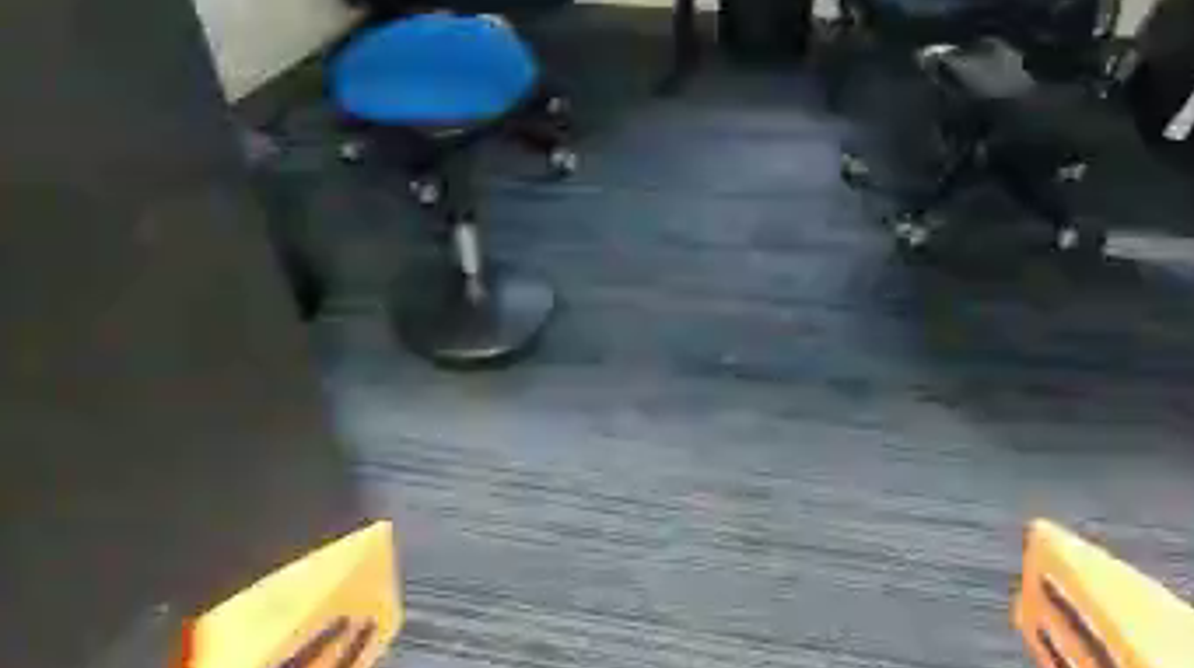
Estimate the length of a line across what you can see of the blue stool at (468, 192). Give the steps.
Physical size ≈ 60.7 cm
Endpoints: (419, 17), (515, 357)
Size in the image = √((515 - 419)² + (357 - 17)²) = 353 px
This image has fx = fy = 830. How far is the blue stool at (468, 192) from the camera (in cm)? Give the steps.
Distance from the camera = focal length × physical size / size in the image = 830 × 60.7 / 353 = 142.7 cm
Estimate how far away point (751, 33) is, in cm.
281.6
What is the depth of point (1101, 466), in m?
1.413
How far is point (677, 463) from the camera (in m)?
1.414
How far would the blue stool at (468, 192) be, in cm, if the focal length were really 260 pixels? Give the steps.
Distance from the camera = focal length × physical size / size in the image = 260 × 60.7 / 353 = 44.7 cm
